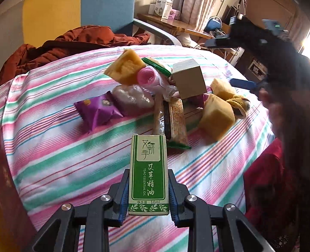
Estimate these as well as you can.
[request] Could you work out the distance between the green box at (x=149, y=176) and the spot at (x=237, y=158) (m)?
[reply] 0.208 m
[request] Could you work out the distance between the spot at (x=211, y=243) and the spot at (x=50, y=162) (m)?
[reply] 0.192 m
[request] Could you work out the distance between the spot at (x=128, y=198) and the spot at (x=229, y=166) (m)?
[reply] 0.193 m
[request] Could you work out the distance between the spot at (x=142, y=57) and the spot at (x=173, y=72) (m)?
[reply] 0.185 m
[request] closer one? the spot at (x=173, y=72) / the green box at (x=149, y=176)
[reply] the green box at (x=149, y=176)
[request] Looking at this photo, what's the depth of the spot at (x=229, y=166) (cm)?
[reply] 20.1 cm
